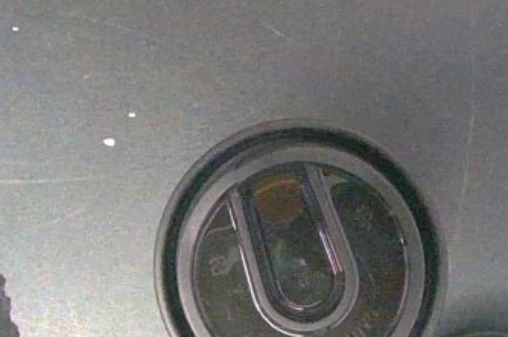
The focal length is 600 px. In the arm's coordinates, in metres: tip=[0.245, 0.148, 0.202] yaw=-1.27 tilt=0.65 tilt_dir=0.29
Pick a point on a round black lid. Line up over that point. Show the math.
Round black lid: at (300, 254)
Spot straight below the gripper: (283, 273)
Error right in the picture ≈ 0.005 m
Error up in the picture ≈ 0.006 m
Picture right, in the arm's axes = (cos(yaw), sin(yaw)) = (cos(-1.27), sin(-1.27)) = (0.296, -0.955)
Picture up, in the arm's axes = (-sin(yaw), cos(yaw)) = (0.955, 0.296)
Move = error right × picture right + error up × picture up = 0.005 × (0.296, -0.955) + 0.006 × (0.955, 0.296) = (0.007, -0.003) m
Target = tip + move = (0.245, 0.148) + (0.007, -0.003) = (0.252, 0.145) m
Length of the move = √(0.007² + (-0.003)²) = 0.008 m
Lined up before the move (within 0.02 m)? 0.008 < 0.02, so yes
